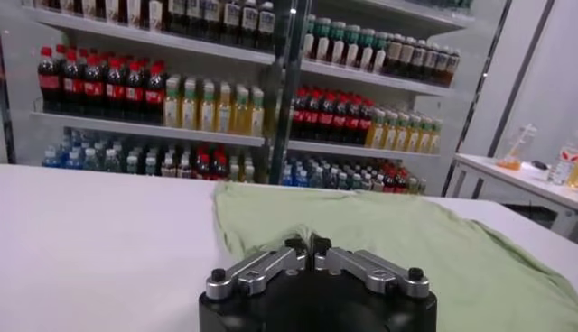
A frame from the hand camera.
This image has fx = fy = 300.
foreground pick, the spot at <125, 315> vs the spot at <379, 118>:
spot at <125, 315>
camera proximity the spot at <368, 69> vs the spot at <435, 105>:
spot at <368, 69>
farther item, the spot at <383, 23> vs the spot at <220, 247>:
spot at <383, 23>
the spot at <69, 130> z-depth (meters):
1.41
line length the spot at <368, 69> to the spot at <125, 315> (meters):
1.41
